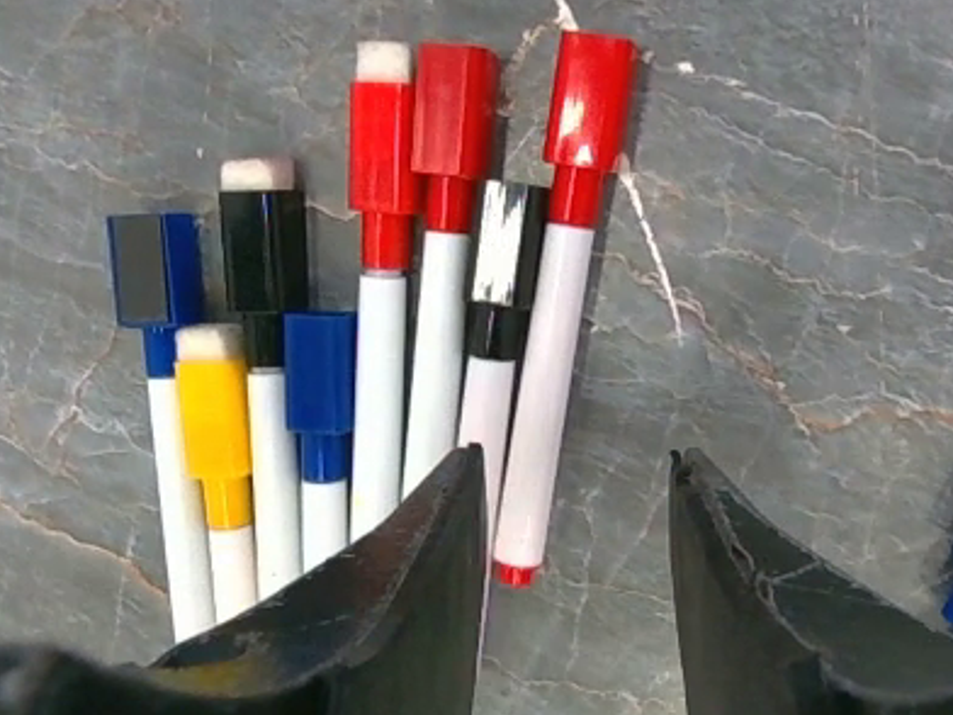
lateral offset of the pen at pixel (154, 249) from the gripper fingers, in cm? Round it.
left: 8 cm
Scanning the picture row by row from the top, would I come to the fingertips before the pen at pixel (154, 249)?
no
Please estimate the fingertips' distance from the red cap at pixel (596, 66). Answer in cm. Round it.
7 cm
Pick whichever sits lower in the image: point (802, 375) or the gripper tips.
the gripper tips
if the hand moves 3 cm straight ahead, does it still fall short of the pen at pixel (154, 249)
yes
